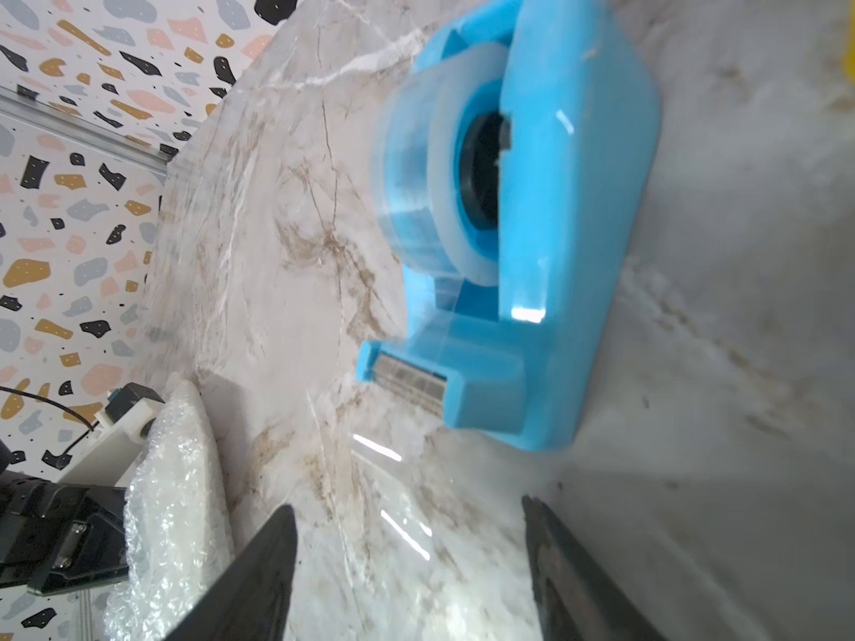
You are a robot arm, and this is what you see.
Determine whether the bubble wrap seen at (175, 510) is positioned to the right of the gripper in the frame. No.
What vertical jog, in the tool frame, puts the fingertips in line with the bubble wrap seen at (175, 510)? 102 millimeters down.
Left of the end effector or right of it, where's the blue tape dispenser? Right.
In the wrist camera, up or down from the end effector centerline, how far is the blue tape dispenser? 86 millimeters up.
